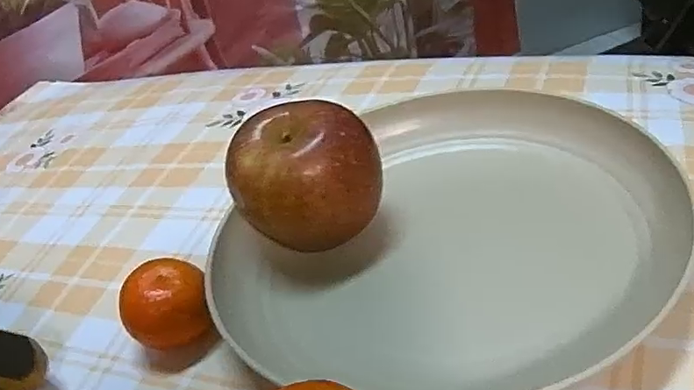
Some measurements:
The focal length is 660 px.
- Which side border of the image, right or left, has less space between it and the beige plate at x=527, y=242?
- Right.
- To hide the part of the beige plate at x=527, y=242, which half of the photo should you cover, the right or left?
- Right.
